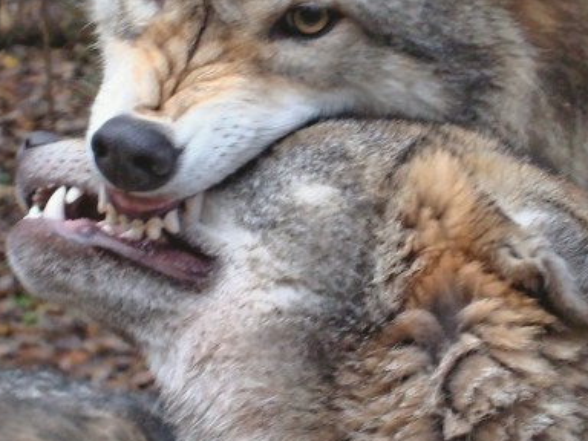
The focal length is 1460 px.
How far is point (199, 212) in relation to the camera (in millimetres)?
2964

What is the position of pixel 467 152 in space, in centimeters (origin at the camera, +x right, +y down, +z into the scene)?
(31, -12, 265)

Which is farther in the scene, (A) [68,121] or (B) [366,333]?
(A) [68,121]

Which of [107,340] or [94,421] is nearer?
[94,421]

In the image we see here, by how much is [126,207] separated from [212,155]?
0.21 m

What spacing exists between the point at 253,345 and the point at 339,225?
0.27 meters

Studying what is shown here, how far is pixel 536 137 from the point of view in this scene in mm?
3573

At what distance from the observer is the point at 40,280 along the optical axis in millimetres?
2990

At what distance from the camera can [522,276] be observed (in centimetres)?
244

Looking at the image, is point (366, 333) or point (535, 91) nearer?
point (366, 333)

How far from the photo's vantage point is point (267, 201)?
2806mm

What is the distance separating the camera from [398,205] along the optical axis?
2586mm

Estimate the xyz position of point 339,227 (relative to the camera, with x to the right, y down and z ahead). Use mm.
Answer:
(81, 12, 2628)

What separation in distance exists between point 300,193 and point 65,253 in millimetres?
553

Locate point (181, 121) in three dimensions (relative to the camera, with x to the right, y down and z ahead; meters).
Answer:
(-0.25, -0.22, 3.19)

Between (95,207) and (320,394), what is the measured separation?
902 mm

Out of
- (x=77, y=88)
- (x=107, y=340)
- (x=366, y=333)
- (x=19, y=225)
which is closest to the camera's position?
(x=366, y=333)

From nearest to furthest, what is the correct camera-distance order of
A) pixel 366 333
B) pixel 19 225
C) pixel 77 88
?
pixel 366 333, pixel 19 225, pixel 77 88

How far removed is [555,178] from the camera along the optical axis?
8.43ft

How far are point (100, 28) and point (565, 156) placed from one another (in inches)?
52.6

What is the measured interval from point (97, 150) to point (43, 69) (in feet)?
28.3

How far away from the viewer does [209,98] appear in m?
3.26

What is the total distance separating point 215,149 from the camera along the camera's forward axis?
311cm
